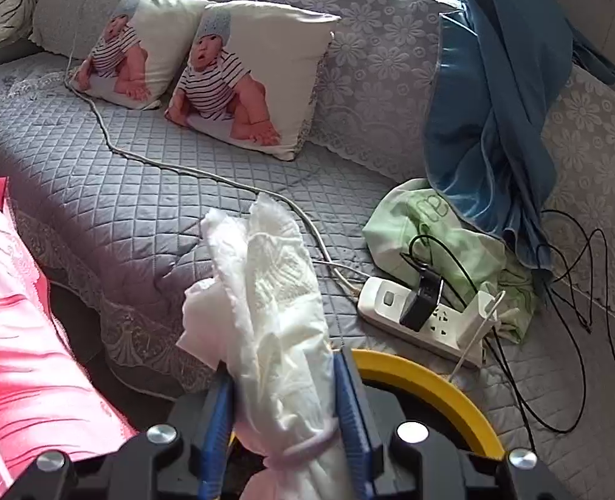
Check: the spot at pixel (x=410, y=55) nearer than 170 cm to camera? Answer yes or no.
yes
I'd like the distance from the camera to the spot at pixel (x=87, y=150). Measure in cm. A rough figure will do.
68 cm, roughly.
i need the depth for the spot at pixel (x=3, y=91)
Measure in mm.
Roughly 896 mm from the viewpoint.
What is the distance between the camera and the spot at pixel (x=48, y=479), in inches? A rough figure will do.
It's about 2 in away.
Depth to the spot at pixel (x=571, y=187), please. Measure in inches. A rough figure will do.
Its depth is about 28 in.
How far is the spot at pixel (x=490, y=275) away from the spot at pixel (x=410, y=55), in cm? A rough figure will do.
Around 57 cm.
